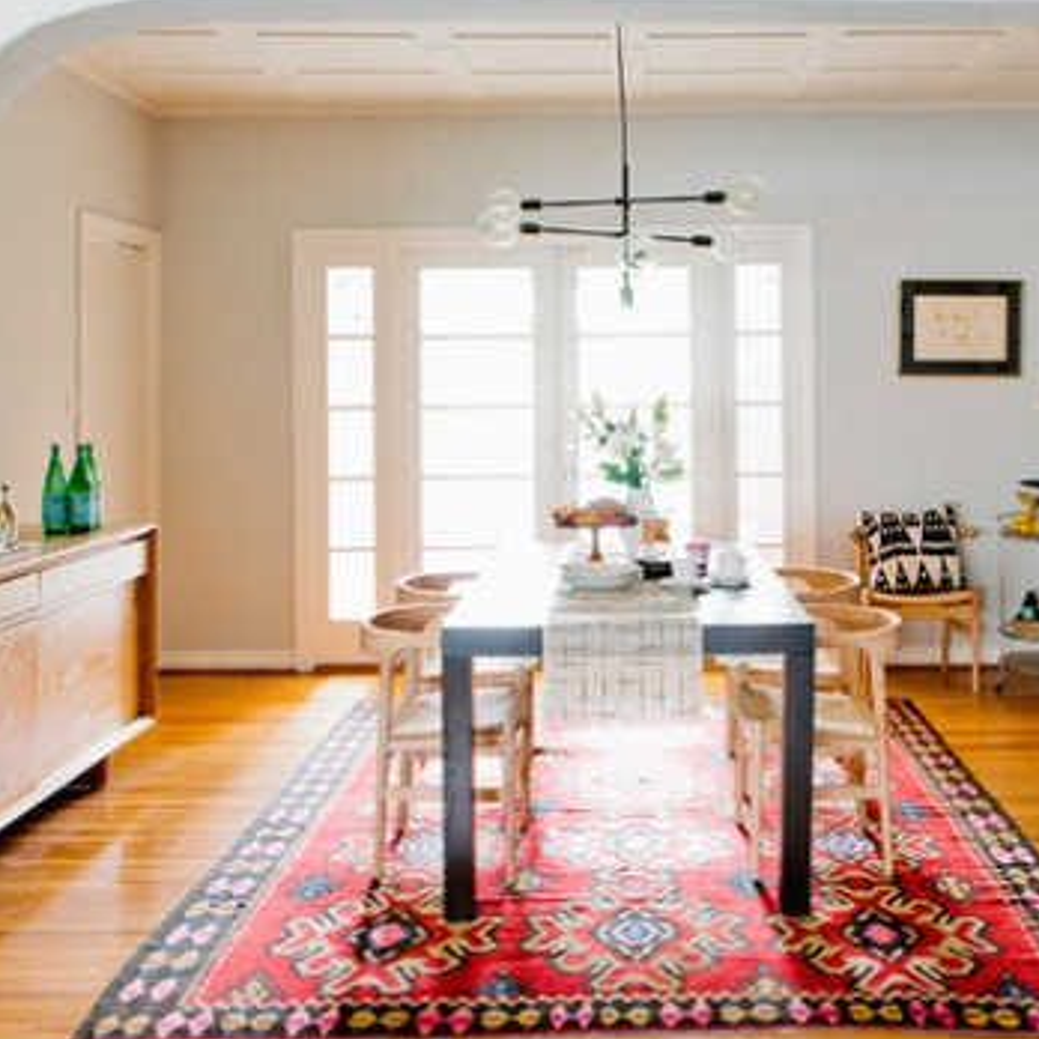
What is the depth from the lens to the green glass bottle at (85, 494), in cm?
451.6
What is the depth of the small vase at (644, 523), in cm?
427.9
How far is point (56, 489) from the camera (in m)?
4.46
